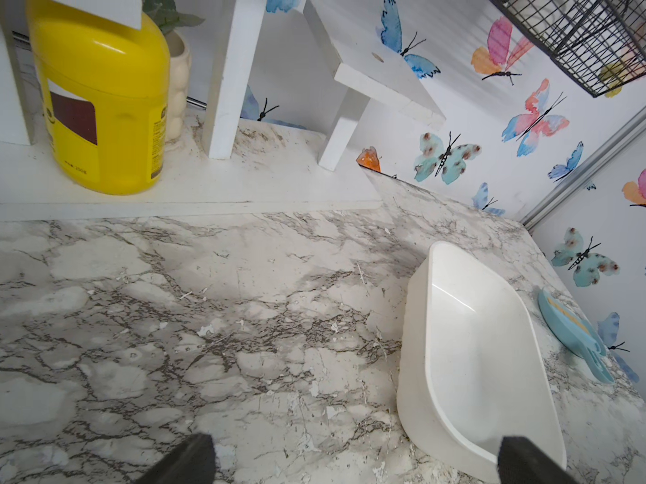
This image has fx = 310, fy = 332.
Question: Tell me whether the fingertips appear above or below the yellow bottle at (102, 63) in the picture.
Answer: below

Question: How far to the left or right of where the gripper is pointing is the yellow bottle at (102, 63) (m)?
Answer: left 0.15

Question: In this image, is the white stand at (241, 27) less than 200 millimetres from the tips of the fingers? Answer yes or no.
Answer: no

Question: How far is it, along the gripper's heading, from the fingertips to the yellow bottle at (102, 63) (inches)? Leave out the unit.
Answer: 6

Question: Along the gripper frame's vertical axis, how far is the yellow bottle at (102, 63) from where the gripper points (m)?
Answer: up 0.11

